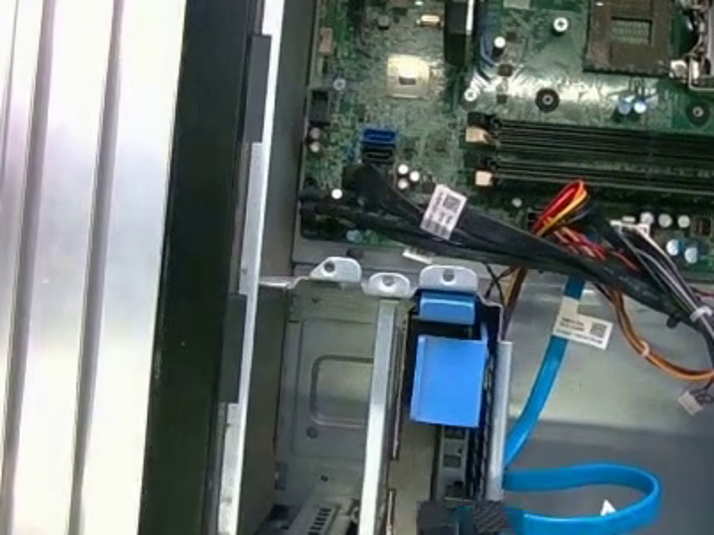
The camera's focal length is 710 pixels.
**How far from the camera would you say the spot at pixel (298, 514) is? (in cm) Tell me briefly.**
34.8 centimetres, roughly.

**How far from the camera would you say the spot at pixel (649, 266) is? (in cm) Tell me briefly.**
28.9 centimetres, roughly.

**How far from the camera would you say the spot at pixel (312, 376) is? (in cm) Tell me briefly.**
37.2 centimetres, roughly.

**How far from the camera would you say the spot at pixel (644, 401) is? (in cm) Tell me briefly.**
35.3 centimetres, roughly.

